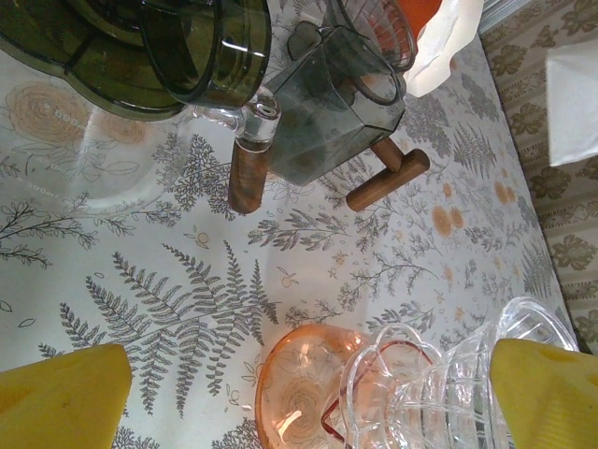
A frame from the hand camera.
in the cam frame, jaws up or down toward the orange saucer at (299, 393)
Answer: Down.
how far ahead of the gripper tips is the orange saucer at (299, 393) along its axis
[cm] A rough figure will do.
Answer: 11cm in the pointing direction.
